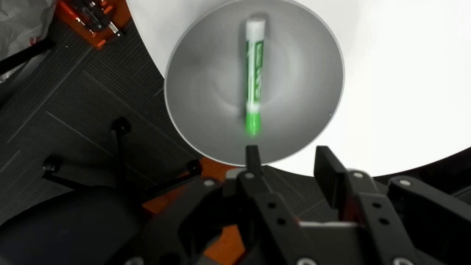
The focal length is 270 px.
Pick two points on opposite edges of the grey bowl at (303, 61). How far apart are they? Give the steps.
True size: about 17.4 cm
Edge pixels: (165, 82), (343, 82)
Size in the image = 343 - 165 = 178 px
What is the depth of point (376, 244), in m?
0.075
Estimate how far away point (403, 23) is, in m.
0.302
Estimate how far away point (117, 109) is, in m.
1.163
